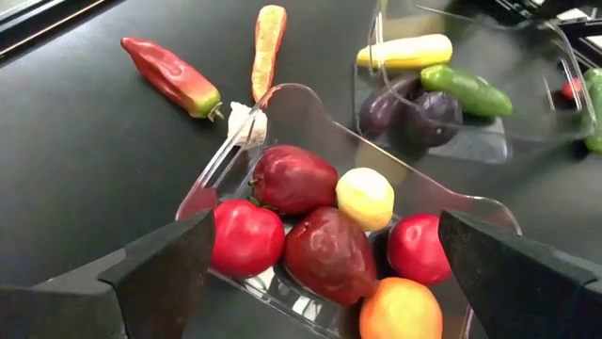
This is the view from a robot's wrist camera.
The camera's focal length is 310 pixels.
Q1. Supposing the image were spun a quarter turn twice, would the eggplant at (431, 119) lie to the left or right of the red apple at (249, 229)?
A1. left

Q2. To look directly at the eggplant, should a person facing the camera head-on turn right or left?
A2. left

Q3. If someone blew on the cucumber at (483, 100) from the side facing away from the middle of the photo, which way would it drift in the image, left or right?
A3. left

Q4. Which side of centre would the red chili at (167, 72) appear on in a copy of this photo wrongly mirrored left-to-right once, left or right?
A4. right

Q5. To avoid crossing, the arm entering from the image's right edge should take which object, the red chili at (167, 72) or the cucumber?
A5. the cucumber

Q6. If the arm carries something sideways from the red apple to the lemon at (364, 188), which direction does it move across the picture, right or left?
A6. right

